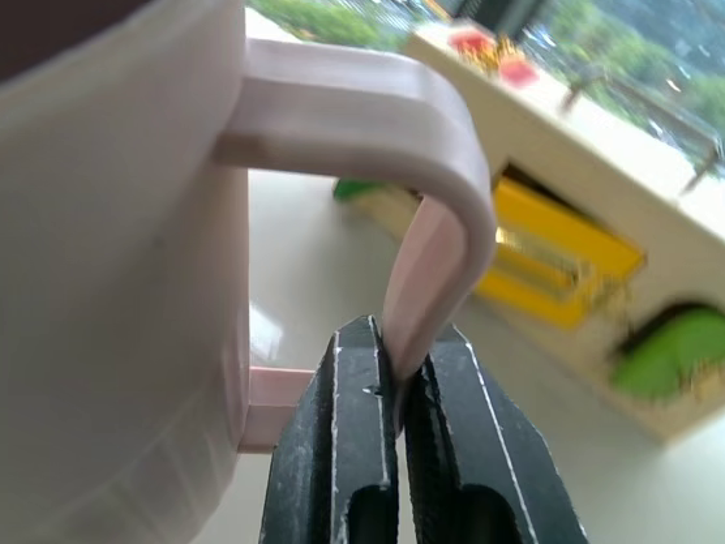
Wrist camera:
Q: Along the viewing direction, how far away is point (x=507, y=405)?
(A) 3 in (B) 24 in (C) 11 in (D) 6 in
A: A
Q: Depth-wise, point (x=681, y=345) or point (x=346, y=411): which comes first?
(A) point (x=346, y=411) (B) point (x=681, y=345)
A: A
Q: Please tell me the depth of point (x=663, y=202) as seen from the camera.
(A) 34 in (B) 63 in (C) 10 in (D) 19 in
A: C
Q: Let me know the depth of point (x=451, y=356).
(A) 6 in (B) 3 in (C) 1 in
A: B
Q: How far is point (x=663, y=202) located from point (x=507, y=405)?
(A) 9 in (B) 4 in (C) 6 in
A: A
Q: how far point (x=451, y=356) from point (x=681, y=345)
(A) 10 in (B) 19 in
A: A
Q: How far away does point (x=400, y=64) sit from the point where this was shot? Roughly is fine.
A: 3 in.
